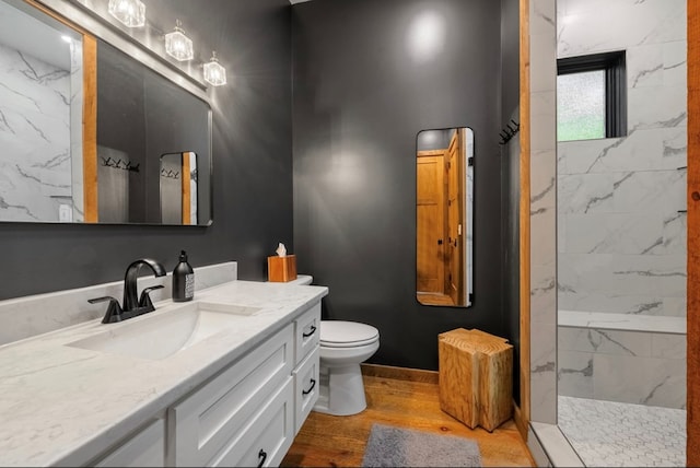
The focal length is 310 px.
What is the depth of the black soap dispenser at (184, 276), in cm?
114.0
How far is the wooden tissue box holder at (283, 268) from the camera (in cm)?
189.7
